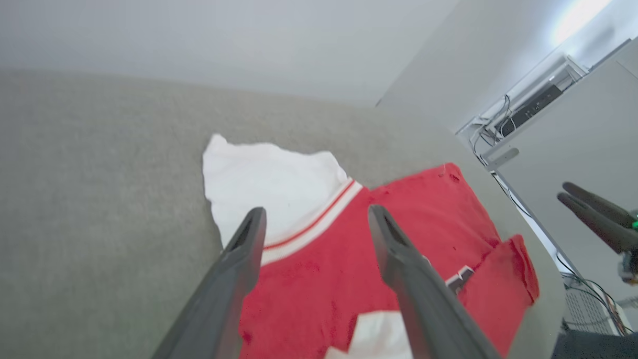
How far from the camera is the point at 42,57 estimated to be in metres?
0.306

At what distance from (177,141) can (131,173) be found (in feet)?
0.171

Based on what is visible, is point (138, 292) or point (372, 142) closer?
point (138, 292)

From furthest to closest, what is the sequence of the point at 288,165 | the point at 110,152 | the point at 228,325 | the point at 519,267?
the point at 519,267 → the point at 288,165 → the point at 110,152 → the point at 228,325

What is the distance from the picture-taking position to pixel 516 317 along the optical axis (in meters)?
0.328

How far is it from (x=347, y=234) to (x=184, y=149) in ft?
0.586

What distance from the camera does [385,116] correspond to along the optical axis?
0.483 meters

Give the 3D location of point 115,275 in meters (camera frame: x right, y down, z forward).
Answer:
(-0.131, 0.062, 0.163)

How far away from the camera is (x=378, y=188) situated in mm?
330

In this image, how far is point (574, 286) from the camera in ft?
4.365

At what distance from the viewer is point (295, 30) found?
0.454m

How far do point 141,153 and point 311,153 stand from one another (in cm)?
17.4

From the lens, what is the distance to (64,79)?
9.24 inches

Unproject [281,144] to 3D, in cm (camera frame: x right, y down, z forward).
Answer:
(-4.4, -4.1, 30.4)

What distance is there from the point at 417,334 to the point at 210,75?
48.8 cm

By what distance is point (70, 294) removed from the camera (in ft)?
0.486

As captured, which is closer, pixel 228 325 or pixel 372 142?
pixel 228 325

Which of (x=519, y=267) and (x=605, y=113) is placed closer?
(x=519, y=267)

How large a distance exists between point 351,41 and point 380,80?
0.189 meters

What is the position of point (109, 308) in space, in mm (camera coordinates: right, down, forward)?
(-127, 79, 153)

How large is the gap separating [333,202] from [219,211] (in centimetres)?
11.6

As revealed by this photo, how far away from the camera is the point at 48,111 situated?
20.8cm

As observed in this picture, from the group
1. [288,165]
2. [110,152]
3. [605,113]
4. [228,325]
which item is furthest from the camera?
[605,113]
